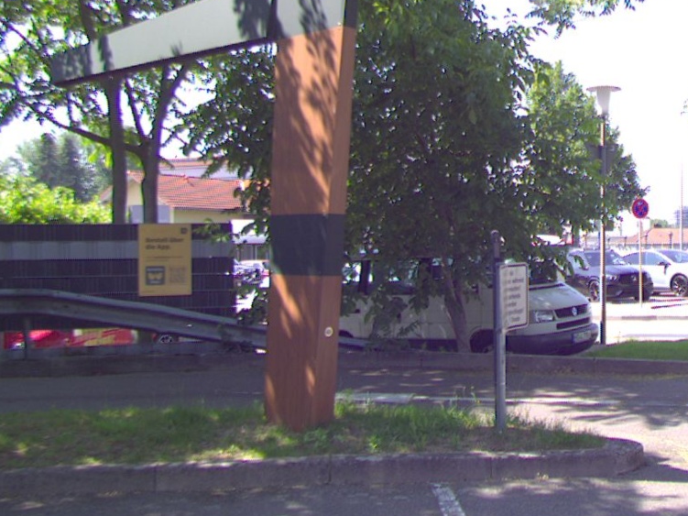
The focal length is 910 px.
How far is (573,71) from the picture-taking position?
253ft

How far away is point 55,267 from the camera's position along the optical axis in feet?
38.0

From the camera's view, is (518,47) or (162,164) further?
(162,164)

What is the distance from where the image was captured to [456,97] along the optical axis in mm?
10085

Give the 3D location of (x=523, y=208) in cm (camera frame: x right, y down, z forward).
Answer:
(238, -63, 1186)

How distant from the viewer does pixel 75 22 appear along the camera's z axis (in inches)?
518

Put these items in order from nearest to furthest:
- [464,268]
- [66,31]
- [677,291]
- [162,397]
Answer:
[162,397] < [464,268] < [66,31] < [677,291]

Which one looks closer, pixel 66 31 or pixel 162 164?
pixel 66 31

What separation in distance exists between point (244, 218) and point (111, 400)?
181ft

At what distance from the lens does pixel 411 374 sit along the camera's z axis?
9984 mm

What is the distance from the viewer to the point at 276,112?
6.58 metres

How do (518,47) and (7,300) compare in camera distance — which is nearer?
(7,300)

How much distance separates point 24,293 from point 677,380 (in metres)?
7.21

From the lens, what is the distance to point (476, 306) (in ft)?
41.4

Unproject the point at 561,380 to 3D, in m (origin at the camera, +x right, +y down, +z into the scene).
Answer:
(2.23, 1.23, 9.17)

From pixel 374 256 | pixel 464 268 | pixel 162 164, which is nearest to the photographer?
pixel 464 268

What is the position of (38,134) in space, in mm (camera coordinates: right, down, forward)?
(-3625, -1468, 12061)

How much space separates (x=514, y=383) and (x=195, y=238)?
457cm

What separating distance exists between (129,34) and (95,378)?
370 centimetres

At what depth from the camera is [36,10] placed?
15162 mm

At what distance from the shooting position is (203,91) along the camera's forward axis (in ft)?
41.0

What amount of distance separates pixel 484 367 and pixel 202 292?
369cm

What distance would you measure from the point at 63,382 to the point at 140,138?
447cm
